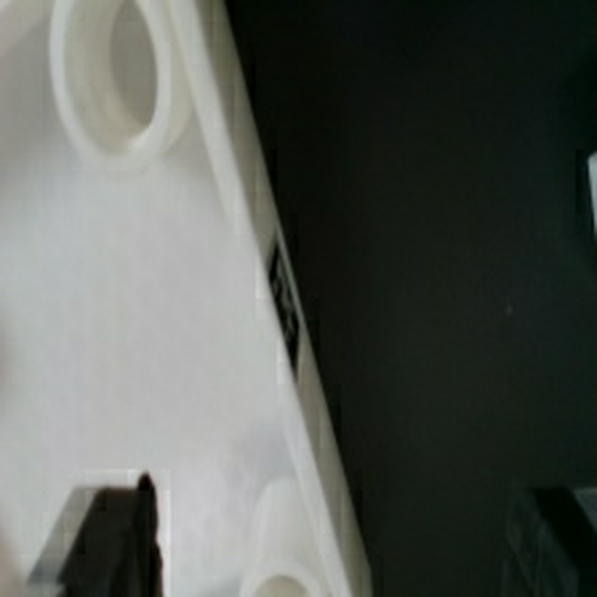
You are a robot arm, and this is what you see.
<question>What's the camera's distance to the point at (574, 475)?
(A) 52 mm
(B) 294 mm
(C) 165 mm
(D) 92 mm</question>
<answer>C</answer>
<question>Estimate the distance from the camera to the point at (153, 257).
(A) 152 mm
(B) 325 mm</question>
<answer>A</answer>
<question>Find the distance between the point at (446, 315) and the camera.
(A) 337 mm
(B) 153 mm</question>
<answer>B</answer>
<question>distance camera the point at (363, 65)
(A) 68 mm
(B) 137 mm
(C) 274 mm
(D) 34 mm</question>
<answer>B</answer>
<question>At what distance from the camera does the point at (374, 174) appear?
(A) 303 mm
(B) 144 mm</question>
<answer>B</answer>
<question>the depth at the point at (283, 398)?
(A) 60 mm
(B) 127 mm
(C) 29 mm
(D) 268 mm</question>
<answer>B</answer>
